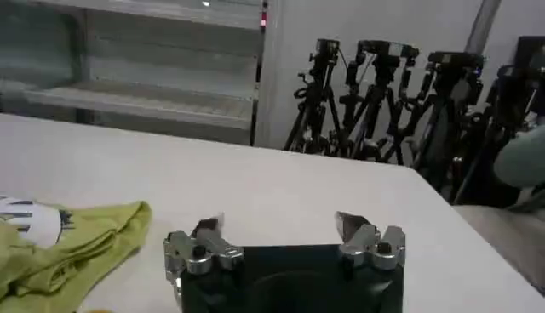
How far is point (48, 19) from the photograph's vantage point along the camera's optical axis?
131.7cm

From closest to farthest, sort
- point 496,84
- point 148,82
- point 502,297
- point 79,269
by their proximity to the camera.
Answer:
point 79,269 < point 502,297 < point 496,84 < point 148,82

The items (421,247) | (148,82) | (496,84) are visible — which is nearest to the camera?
(421,247)

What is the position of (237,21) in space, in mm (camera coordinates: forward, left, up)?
(1011, 140, 505)

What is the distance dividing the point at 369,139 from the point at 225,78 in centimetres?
77.0

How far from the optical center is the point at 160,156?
55.6 cm

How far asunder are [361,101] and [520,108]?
2.071 feet

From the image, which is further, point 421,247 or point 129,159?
point 129,159

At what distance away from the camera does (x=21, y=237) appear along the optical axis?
11.90 inches

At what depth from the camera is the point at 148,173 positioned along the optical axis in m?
0.488

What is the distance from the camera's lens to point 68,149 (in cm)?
53.3

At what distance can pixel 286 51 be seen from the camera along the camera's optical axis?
147.5 cm

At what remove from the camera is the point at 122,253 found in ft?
1.022

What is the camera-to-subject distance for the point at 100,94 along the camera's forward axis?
121.6 cm

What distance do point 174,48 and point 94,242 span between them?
128.8 centimetres

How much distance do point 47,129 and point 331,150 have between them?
3.198 feet

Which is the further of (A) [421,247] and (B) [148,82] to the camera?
(B) [148,82]

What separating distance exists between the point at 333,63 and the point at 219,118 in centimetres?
48.1

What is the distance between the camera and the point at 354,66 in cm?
113.3

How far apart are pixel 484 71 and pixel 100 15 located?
6.583 feet

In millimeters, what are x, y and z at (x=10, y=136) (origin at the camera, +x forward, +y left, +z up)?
(554, 527, 50)

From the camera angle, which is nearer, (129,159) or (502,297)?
(502,297)

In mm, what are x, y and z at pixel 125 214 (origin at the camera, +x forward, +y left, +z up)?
(358, 192, -68)
